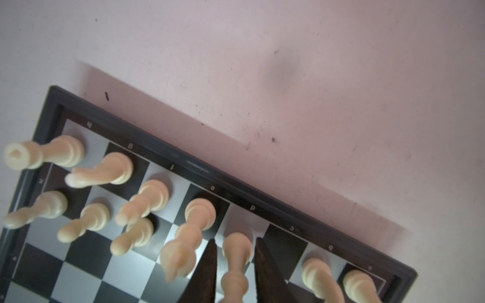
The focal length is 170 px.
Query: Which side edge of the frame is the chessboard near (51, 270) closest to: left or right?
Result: Left.
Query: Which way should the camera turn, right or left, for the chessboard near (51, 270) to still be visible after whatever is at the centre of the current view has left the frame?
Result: Left.
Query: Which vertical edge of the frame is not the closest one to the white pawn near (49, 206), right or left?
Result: Right.
